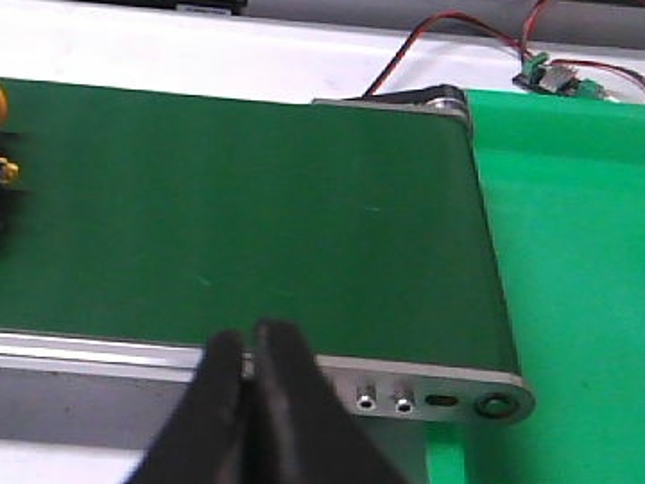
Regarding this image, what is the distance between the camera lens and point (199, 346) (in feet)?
1.045

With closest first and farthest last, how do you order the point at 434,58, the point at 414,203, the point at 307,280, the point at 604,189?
the point at 307,280 → the point at 414,203 → the point at 604,189 → the point at 434,58

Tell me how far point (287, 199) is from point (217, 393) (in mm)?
281

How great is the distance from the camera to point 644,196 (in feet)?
1.631

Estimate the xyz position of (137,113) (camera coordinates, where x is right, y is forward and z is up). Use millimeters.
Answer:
(-87, 401, 60)

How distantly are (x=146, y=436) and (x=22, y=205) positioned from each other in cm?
10.6

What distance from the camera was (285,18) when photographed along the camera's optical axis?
0.585 m

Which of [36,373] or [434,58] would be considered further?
[434,58]

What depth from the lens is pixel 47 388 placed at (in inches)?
13.24

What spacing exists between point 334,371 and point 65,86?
0.643ft

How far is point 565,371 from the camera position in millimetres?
407

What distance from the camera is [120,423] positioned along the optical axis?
0.352m

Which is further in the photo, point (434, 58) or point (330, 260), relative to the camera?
point (434, 58)

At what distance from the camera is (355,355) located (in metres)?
0.322

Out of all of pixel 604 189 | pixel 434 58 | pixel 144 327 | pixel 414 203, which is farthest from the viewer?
pixel 434 58

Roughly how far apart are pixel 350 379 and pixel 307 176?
10.2cm

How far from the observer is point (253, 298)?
1.099 feet

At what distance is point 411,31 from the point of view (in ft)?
1.934

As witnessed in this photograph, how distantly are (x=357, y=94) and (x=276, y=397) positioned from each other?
0.453 meters

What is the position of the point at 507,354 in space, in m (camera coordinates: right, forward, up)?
(0.066, 0.327, -0.040)

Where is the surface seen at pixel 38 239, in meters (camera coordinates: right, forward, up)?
(-0.112, 0.341, 0.001)

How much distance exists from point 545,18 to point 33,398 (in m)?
0.412
